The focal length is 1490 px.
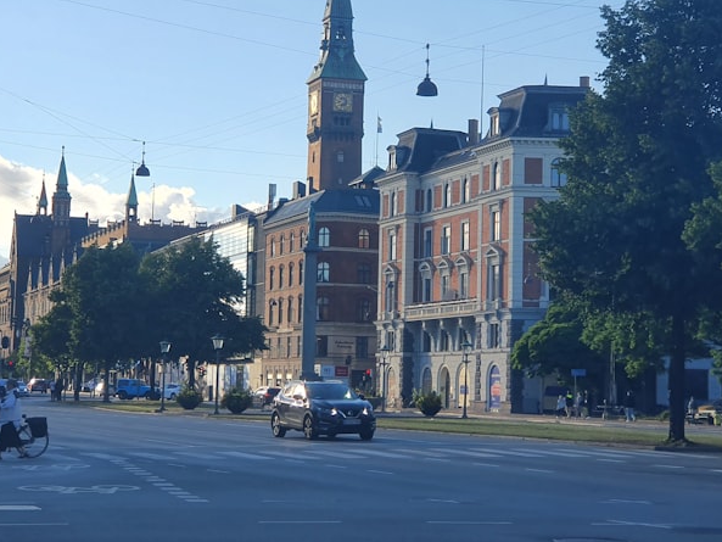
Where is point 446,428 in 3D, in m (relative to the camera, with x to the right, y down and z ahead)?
(3.06, 5.63, 53.74)

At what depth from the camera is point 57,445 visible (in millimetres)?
38344

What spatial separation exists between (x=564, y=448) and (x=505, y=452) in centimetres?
366

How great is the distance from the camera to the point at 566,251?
140 ft

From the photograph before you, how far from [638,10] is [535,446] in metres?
12.9

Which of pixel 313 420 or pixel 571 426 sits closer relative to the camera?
pixel 313 420

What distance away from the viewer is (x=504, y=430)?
5113cm

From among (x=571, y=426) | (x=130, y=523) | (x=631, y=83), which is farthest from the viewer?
(x=571, y=426)

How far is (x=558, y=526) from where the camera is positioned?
1706cm

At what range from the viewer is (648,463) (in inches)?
1304

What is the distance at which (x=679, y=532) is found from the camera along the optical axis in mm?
16573

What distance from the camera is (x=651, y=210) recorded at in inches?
1637

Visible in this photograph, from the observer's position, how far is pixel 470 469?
94.5 feet

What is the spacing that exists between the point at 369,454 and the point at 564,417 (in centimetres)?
4343

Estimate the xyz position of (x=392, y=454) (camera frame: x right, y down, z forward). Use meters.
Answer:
(0.74, 4.27, 34.89)

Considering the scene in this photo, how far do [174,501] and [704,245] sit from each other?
22559 mm

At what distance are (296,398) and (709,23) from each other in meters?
16.2

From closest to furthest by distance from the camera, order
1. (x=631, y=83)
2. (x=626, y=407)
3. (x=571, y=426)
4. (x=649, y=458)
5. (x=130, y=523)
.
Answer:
1. (x=130, y=523)
2. (x=649, y=458)
3. (x=631, y=83)
4. (x=571, y=426)
5. (x=626, y=407)

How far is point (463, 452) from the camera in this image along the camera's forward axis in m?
36.5

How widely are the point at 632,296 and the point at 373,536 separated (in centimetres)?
2785

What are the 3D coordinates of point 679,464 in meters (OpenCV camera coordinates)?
(7.05, 4.27, 33.08)

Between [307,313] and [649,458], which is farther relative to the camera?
[307,313]

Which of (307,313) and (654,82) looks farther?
(307,313)
